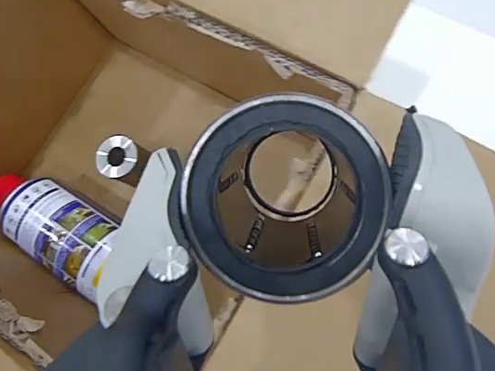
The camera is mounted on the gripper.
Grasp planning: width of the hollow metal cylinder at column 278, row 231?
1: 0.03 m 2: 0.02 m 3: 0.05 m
3
